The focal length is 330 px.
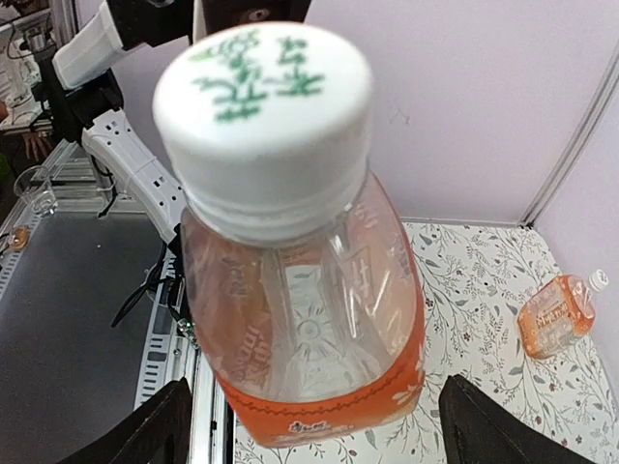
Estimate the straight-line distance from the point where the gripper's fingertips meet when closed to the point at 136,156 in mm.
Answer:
388

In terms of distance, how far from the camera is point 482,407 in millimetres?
68

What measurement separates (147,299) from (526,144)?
0.801 metres

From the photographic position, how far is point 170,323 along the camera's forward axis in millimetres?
460

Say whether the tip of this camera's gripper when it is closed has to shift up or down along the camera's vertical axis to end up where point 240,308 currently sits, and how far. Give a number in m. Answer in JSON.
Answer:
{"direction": "up", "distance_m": 0.037}

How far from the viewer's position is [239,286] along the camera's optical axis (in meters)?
0.062

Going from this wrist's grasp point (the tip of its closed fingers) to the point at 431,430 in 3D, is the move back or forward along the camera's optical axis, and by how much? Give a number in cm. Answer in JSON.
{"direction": "forward", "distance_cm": 29.3}

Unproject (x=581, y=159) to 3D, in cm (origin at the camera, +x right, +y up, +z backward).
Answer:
(62.8, 16.3, -57.4)

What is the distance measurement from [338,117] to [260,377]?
56 mm

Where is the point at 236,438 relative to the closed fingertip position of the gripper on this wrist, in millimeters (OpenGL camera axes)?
(-98, -217, -267)

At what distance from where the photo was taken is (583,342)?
1.614 ft

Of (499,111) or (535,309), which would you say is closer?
(535,309)

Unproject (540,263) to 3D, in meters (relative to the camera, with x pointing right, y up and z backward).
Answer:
(0.528, -0.077, -0.632)

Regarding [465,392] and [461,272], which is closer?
[465,392]

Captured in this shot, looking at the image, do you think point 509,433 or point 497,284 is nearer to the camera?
point 509,433

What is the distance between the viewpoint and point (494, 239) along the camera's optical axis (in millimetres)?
667

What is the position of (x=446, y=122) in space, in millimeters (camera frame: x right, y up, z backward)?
(255, 203, -564)

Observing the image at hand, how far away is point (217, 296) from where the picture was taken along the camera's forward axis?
0.067m

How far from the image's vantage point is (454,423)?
0.266 feet

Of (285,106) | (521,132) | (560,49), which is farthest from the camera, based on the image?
(521,132)

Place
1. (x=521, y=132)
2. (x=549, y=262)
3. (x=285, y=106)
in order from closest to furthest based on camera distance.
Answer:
(x=285, y=106)
(x=521, y=132)
(x=549, y=262)

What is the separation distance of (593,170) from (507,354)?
1.508 feet

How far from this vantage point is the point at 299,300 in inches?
2.39

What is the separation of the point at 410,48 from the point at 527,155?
382 mm

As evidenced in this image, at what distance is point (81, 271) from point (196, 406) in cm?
32.4

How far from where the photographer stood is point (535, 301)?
48.2 cm

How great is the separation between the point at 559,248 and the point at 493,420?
0.816 m
